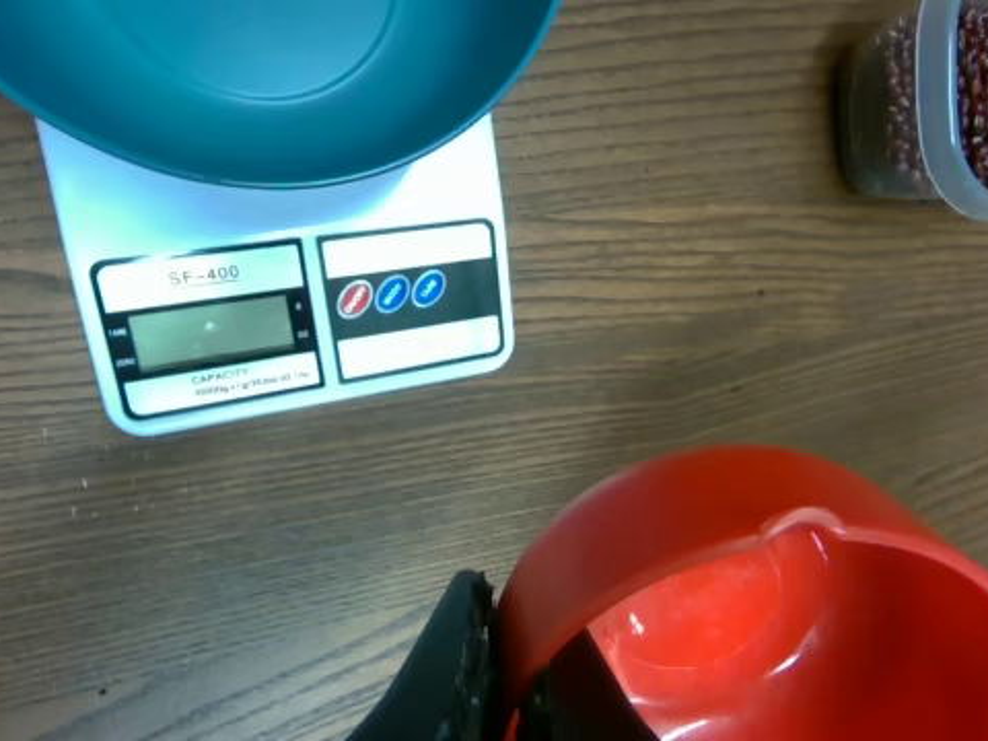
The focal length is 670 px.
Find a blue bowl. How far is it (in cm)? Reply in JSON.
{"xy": [258, 93], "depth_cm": 21.6}
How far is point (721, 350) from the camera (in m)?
0.336
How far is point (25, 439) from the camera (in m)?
0.233
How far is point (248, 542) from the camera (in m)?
0.263
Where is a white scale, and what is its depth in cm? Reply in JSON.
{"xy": [276, 299], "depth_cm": 24.0}
